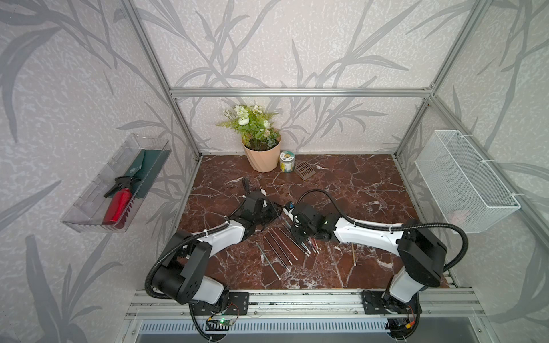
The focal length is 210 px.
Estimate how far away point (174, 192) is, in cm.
104.1
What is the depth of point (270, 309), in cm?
74.1
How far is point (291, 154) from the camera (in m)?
1.107
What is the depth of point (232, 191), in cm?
106.8
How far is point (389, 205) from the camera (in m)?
1.010
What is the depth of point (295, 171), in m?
1.141
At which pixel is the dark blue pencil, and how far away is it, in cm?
(275, 253), 86.6 cm
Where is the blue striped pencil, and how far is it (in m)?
(283, 253), 0.865 m
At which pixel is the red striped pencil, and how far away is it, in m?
(284, 244), 0.887 m
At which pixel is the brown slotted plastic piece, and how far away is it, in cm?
(304, 170), 112.4 cm
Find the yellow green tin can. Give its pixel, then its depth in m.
(287, 158), 1.092 m
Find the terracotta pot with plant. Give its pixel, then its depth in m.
(261, 142), 1.059 m
